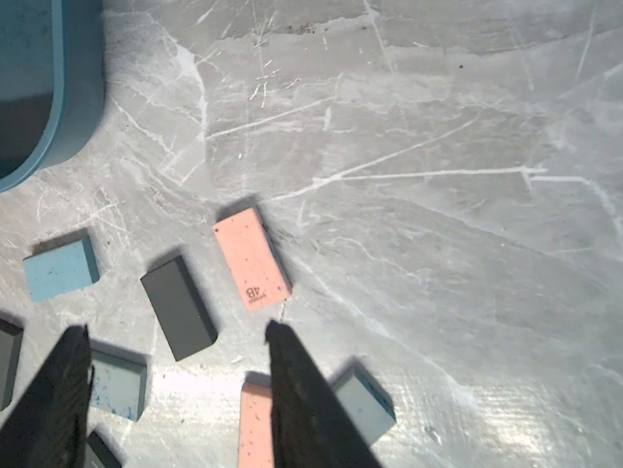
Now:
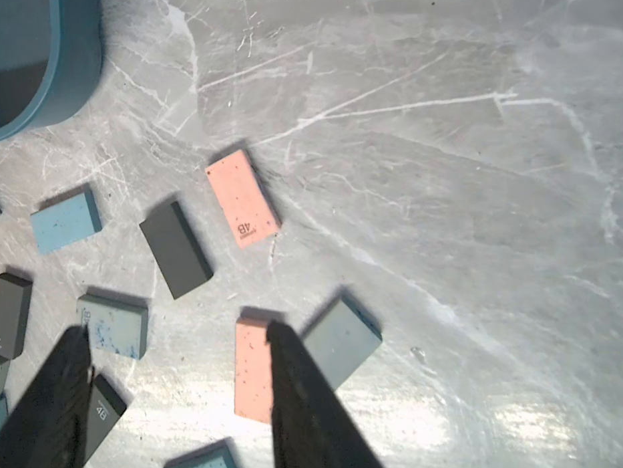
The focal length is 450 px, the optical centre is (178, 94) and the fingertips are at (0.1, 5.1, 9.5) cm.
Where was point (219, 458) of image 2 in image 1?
out of view
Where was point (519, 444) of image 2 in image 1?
out of view
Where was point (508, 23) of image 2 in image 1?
[540, 93]
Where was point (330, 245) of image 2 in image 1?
[343, 314]
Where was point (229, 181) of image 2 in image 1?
[238, 241]
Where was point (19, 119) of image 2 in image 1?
[20, 171]
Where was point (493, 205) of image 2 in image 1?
[517, 285]
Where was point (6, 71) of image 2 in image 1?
[0, 103]
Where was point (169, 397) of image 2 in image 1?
[167, 460]
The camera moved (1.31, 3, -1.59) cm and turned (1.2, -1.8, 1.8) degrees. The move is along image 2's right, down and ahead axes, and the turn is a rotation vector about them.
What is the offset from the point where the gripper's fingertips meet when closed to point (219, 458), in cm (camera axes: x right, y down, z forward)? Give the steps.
In image 1: out of view, so can't triangulate
Depth ≈ 23.9 cm
Right of the camera ≈ 2.2 cm
Down from the camera ≈ 18.0 cm
Offset = (right, down, depth) - fingertips = (2.2, 18.0, 23.9) - (0.1, 5.1, 9.5) = (2.1, 12.9, 14.4) cm
Between the fingers? no
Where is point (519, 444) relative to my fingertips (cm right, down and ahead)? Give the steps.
In image 1: out of view, so can't triangulate
Depth ≈ 20.0 cm
Right of the camera ≈ 15.2 cm
Down from the camera ≈ 14.5 cm
Offset = (right, down, depth) - fingertips = (15.2, 14.5, 20.0) - (0.1, 5.1, 9.5) = (15.1, 9.4, 10.5) cm
Between the fingers? no
